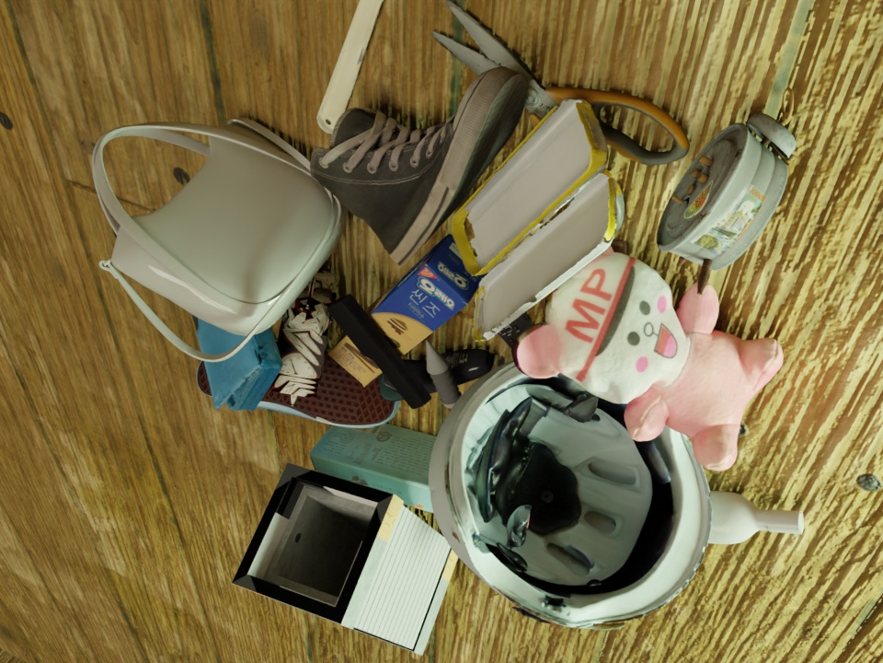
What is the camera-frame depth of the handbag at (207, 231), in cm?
75.9
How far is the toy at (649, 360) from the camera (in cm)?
70.5
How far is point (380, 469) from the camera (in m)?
0.976
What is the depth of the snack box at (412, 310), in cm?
84.7
